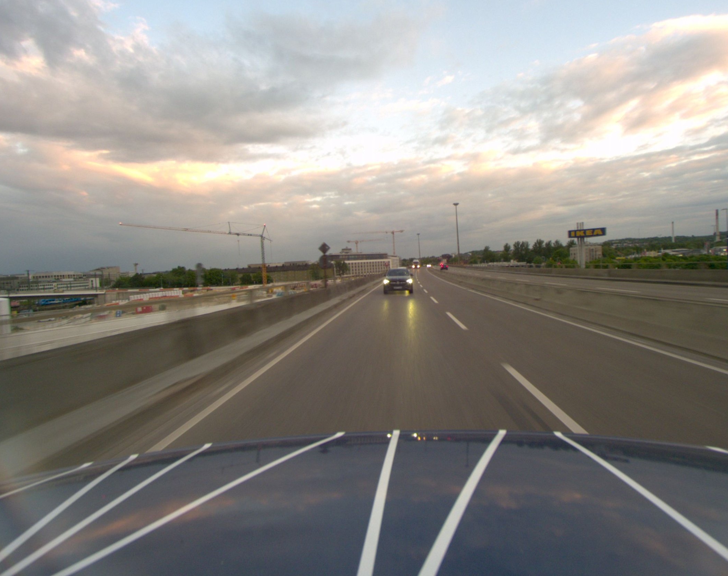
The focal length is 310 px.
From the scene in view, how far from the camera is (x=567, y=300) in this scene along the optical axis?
9870 mm

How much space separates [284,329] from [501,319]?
6.32 m

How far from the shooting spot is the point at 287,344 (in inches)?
299

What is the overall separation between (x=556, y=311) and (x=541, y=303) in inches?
70.7

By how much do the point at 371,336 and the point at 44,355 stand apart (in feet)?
30.7

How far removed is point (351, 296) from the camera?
57.9 ft

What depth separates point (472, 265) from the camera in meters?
74.3

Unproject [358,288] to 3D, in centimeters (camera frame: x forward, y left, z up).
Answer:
(2333, 27, -3)

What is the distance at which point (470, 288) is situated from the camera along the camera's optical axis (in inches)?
858

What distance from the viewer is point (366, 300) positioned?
16.8m

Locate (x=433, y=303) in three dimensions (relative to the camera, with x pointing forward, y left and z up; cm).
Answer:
(1397, -323, -70)

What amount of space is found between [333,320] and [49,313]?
16304mm

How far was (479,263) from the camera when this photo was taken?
66.6m

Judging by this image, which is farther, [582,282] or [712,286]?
[582,282]

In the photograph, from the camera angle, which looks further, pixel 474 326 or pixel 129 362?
pixel 474 326

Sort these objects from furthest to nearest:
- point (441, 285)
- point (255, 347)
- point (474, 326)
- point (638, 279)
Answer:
point (441, 285) > point (638, 279) > point (474, 326) > point (255, 347)

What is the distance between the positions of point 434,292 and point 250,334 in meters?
14.4

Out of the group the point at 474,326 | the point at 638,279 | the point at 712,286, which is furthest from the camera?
the point at 638,279

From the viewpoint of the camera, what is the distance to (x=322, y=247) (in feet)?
47.8

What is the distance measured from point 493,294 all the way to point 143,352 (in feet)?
50.9

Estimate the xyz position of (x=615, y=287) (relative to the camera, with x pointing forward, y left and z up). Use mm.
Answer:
(15661, -13684, -10)

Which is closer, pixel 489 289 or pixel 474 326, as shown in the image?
pixel 474 326

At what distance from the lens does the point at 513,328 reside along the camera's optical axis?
8029mm
